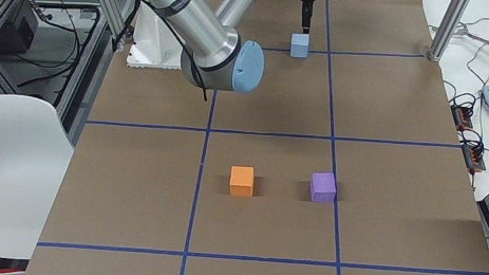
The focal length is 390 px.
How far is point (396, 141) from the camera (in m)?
1.225
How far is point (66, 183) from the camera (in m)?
1.137
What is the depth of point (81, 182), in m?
1.136
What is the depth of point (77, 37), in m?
2.510
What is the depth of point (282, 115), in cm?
128.1
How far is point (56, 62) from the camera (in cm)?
244.6
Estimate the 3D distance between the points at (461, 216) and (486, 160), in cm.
32.4
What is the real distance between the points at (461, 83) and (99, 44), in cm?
223.8
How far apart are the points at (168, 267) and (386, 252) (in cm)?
56.6
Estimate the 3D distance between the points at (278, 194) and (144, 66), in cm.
69.7
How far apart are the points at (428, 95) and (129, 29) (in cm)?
108.7
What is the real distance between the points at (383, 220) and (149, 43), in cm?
102.5
